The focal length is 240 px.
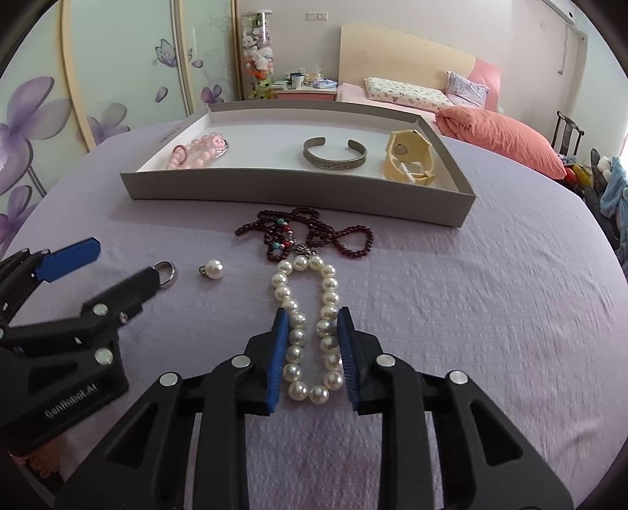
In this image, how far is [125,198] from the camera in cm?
20.2

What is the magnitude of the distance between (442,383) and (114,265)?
22.1cm

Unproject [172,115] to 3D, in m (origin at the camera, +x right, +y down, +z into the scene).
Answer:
(-0.794, -0.783, 1.025)

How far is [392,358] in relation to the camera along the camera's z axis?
0.073m

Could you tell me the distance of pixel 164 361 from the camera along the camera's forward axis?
106 millimetres

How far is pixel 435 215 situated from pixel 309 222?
0.316 feet

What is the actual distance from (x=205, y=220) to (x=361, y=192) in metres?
0.119

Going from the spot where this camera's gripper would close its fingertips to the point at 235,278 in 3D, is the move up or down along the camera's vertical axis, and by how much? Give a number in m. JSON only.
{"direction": "up", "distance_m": 0.022}

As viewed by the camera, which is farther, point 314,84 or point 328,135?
point 314,84

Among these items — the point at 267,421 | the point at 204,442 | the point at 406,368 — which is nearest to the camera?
the point at 204,442

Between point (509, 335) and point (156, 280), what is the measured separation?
8.55 inches

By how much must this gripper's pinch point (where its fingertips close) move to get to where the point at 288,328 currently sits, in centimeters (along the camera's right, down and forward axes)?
(-1.3, 0.1, -1.1)

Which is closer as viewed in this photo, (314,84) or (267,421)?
(267,421)

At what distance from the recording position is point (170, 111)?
998 mm

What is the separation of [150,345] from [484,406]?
0.159m

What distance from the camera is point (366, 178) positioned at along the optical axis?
0.152 meters

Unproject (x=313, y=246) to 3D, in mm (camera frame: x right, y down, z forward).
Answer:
(0, -6, 157)

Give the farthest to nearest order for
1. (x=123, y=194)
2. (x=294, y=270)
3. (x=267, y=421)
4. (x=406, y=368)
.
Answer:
(x=123, y=194) > (x=294, y=270) > (x=267, y=421) > (x=406, y=368)

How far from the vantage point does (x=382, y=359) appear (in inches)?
2.88

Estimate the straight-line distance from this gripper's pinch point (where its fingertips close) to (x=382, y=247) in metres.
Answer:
0.069

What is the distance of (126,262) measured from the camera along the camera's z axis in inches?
5.82

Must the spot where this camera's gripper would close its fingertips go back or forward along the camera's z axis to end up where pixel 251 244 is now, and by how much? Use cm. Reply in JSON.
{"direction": "forward", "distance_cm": 3.1}

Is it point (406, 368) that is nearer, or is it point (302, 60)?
point (406, 368)

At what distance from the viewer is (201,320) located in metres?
0.124

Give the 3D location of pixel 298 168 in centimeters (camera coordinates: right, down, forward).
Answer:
(-1.4, -8.1, 21.9)

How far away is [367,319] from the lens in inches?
5.00

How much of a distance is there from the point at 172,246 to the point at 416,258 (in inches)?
6.87
